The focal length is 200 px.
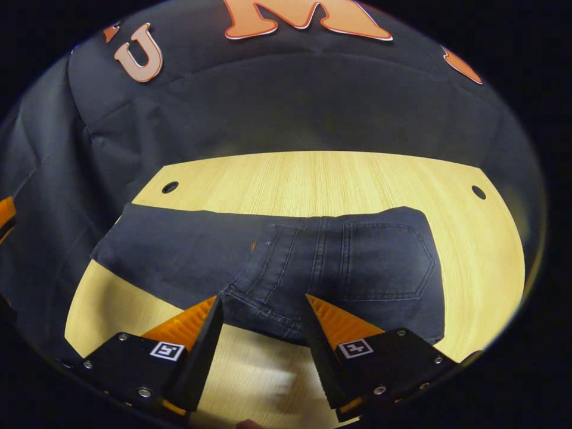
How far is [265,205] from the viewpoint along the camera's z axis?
1.292 ft

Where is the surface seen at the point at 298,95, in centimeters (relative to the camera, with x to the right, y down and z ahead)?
(4.0, -30.8, 36.1)

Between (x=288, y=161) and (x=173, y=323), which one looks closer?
(x=173, y=323)

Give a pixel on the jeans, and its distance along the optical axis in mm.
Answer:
[291, 267], 259 mm

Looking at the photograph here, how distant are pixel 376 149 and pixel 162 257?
0.584m

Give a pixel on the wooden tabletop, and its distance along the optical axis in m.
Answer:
[338, 179], 0.421 m

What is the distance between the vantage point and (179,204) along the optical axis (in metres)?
0.441

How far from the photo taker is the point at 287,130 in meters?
0.461

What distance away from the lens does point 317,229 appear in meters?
0.315

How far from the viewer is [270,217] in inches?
13.91

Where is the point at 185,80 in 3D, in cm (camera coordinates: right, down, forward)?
(-23.0, -39.1, 31.9)

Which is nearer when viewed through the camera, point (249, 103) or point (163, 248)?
point (163, 248)

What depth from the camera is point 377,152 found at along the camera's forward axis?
0.472 m

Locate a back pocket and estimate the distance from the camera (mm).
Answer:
(386, 262), 233 mm

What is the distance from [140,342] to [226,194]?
413mm

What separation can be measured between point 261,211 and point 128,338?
1.114 ft

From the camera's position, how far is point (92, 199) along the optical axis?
0.485 m

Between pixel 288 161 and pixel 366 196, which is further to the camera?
pixel 288 161

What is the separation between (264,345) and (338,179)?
1.276 ft

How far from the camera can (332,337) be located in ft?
0.295
